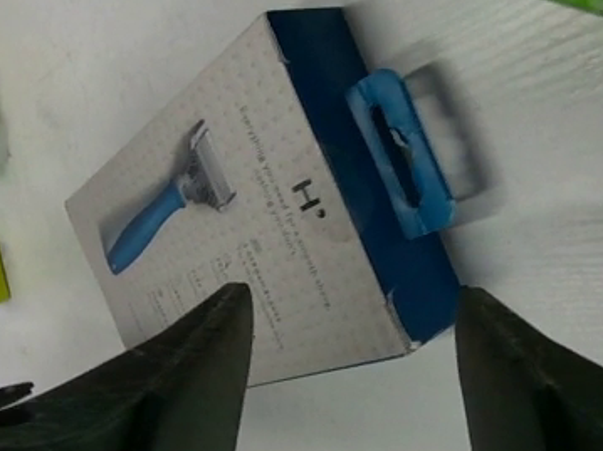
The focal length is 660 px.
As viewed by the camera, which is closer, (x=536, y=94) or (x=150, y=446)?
(x=150, y=446)

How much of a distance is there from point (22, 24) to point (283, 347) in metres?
0.279

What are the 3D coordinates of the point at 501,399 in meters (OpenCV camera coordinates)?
(0.029, 0.025, 0.093)

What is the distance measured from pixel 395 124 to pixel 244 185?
60 mm

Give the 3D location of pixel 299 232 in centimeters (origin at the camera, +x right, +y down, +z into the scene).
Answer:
(0.0, 0.2, 21.3)

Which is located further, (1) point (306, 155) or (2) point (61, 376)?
(2) point (61, 376)

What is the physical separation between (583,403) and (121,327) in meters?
0.286

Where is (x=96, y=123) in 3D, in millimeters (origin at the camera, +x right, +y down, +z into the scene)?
(-111, -56, 367)

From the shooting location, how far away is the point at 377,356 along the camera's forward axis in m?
0.204

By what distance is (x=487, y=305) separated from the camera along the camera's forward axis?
122 mm

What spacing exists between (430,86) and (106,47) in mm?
199

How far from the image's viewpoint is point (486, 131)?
192 mm

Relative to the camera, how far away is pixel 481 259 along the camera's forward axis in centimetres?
20.6

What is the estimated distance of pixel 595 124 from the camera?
16.7cm

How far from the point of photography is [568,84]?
16.9cm

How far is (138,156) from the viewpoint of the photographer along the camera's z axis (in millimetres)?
273

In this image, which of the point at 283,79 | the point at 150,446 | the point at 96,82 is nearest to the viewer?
the point at 150,446

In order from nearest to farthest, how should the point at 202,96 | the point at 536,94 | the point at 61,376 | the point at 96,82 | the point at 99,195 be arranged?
the point at 536,94
the point at 202,96
the point at 99,195
the point at 96,82
the point at 61,376

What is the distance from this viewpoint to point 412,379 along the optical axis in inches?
9.64

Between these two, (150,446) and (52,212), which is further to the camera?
(52,212)

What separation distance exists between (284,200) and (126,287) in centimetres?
13.3

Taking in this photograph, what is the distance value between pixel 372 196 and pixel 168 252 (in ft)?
0.362

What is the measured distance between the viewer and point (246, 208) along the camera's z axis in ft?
0.755
